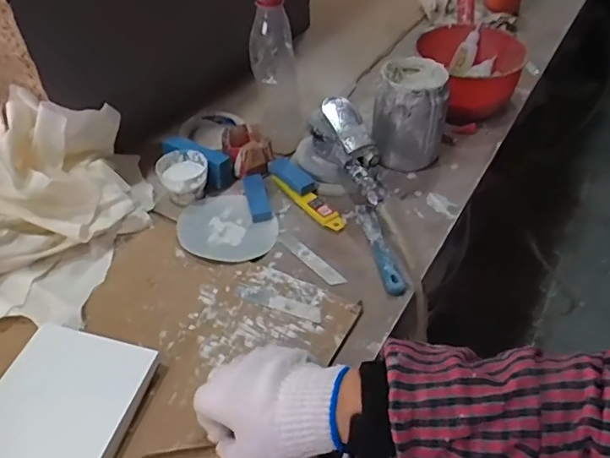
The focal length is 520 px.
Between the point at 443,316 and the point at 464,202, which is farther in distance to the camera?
the point at 443,316

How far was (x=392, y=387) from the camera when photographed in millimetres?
351

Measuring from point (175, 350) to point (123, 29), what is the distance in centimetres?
63.0

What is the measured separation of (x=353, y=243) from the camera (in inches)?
24.06

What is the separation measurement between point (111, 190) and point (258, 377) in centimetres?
31.7

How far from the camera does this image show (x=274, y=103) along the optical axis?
707 millimetres

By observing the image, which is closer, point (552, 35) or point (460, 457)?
point (460, 457)

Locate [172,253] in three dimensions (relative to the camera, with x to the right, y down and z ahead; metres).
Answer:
(-0.150, 0.028, 0.589)

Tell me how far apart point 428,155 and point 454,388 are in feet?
1.374

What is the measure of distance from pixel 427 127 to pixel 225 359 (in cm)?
38.9

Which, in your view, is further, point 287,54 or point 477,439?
point 287,54

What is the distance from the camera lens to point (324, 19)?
131.7 centimetres

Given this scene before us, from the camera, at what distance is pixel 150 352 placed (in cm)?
46.9

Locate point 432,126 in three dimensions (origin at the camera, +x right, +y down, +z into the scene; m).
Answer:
(0.167, -0.134, 0.674)

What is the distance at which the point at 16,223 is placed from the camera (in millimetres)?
558

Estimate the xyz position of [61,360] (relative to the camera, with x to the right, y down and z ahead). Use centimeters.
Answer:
(-21.5, 11.6, 45.8)

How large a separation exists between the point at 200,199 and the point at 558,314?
4.098 ft

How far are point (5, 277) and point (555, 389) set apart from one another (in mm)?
541

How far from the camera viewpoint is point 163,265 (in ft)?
1.890

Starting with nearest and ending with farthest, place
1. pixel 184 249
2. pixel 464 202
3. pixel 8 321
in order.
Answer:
1. pixel 8 321
2. pixel 184 249
3. pixel 464 202

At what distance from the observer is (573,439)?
1.110 feet

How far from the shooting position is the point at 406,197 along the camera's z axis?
2.177ft

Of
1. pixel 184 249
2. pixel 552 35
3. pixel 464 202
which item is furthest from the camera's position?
pixel 552 35
